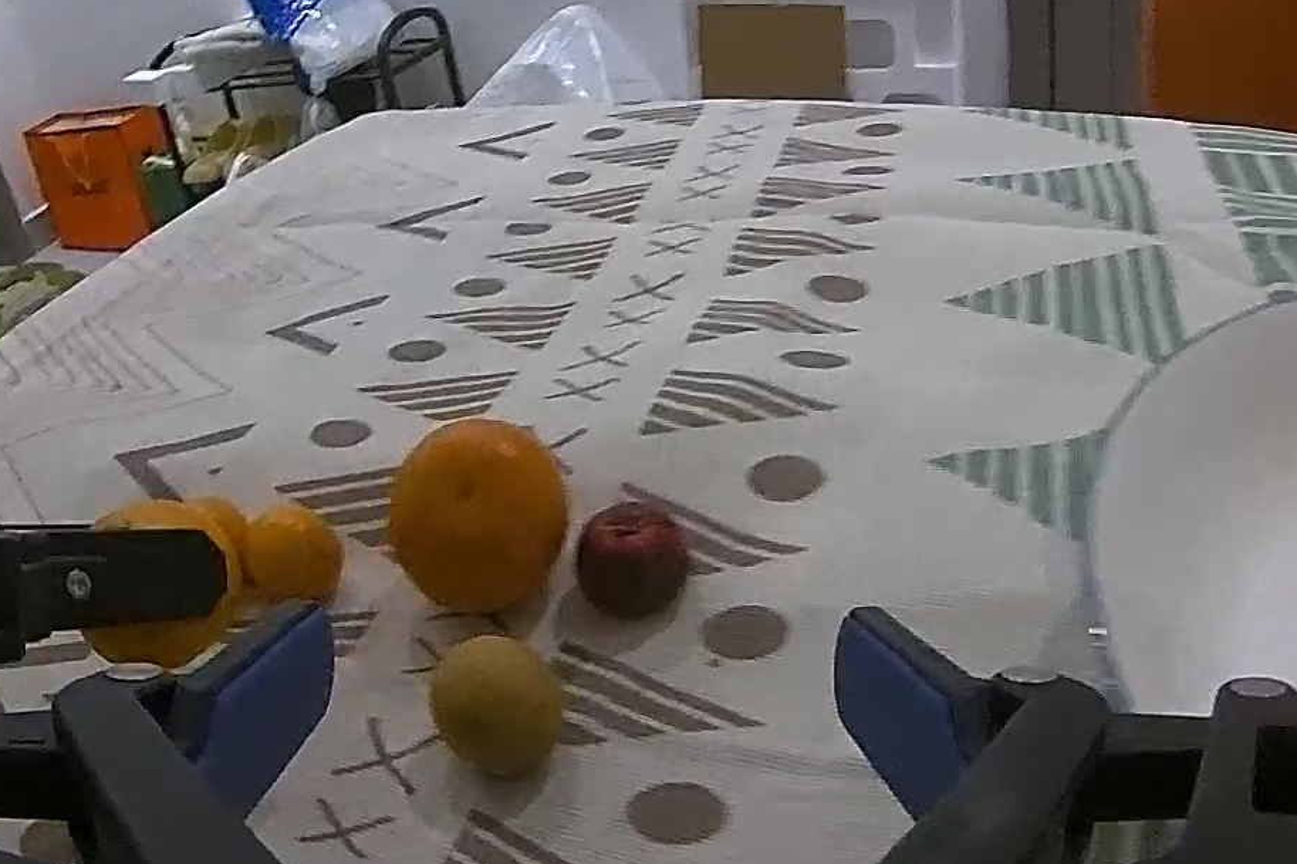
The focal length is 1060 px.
[INFO] nearer the camera, the small yellow-green round fruit near (497, 701) or the small red fruit near (632, 559): The small yellow-green round fruit
[INFO] depth to the white plate: 19 centimetres
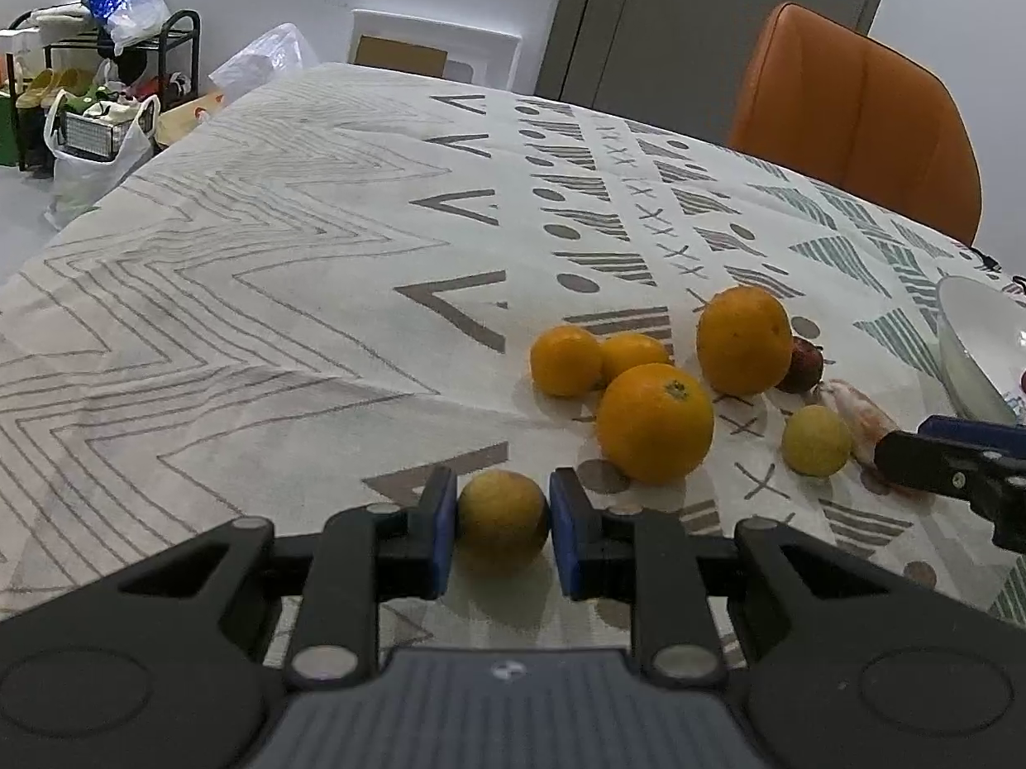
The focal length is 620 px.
[INFO] depth to the round orange citrus fruit near (652, 417): 18 centimetres
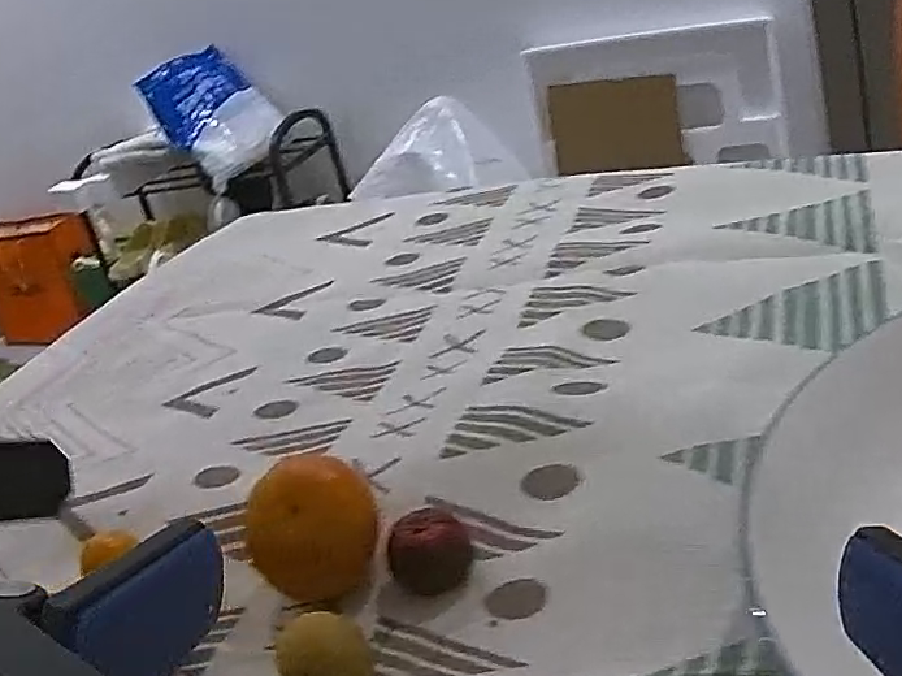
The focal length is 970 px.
[INFO] depth to the white plate: 25 centimetres
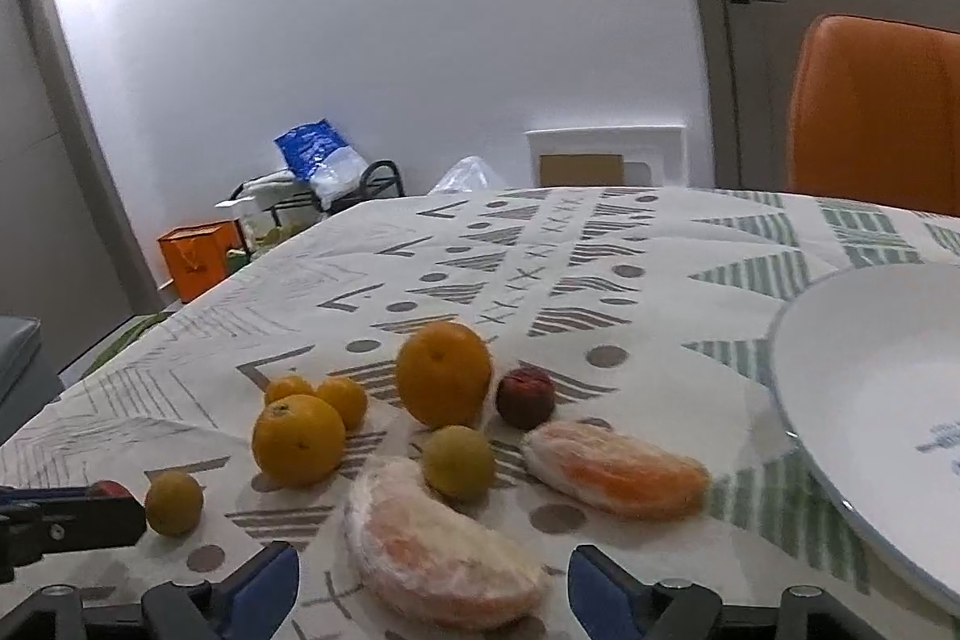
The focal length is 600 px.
[INFO] depth to the small red fruit near (528, 395): 24 centimetres
